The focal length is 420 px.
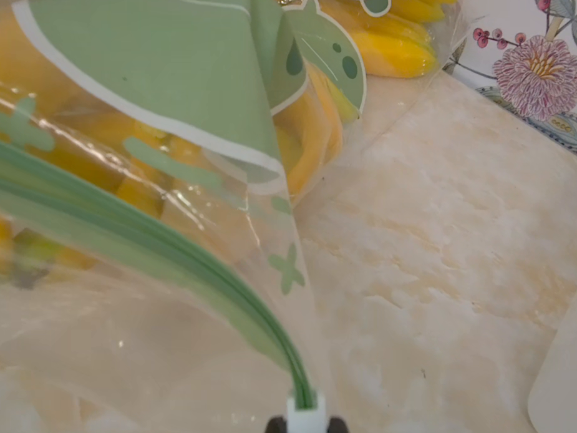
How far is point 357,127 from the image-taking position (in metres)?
0.365

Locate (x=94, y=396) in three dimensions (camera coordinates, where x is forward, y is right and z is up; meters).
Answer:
(0.210, -0.093, -0.081)

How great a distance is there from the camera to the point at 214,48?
14.3 cm

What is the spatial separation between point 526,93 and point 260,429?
42.9cm

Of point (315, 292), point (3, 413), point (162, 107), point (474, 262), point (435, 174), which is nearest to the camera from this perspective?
point (162, 107)

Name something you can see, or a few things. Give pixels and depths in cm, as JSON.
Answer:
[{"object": "bag", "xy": [133, 65], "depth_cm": 13.1}, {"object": "white slider", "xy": [307, 417], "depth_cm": 9.0}]

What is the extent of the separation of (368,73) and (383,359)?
25.5cm

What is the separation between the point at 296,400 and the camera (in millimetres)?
85

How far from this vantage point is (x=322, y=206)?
307 mm

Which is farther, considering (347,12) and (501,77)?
(501,77)

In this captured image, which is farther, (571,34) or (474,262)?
(571,34)

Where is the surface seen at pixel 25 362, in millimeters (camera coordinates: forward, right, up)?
(213, -126, -65)

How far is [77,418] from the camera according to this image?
204 mm

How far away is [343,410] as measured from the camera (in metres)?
0.228

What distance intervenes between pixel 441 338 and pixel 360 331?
5.6 centimetres

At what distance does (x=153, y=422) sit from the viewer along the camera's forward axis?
20.9 cm

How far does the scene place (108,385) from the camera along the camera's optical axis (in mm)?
214

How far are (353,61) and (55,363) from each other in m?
0.292
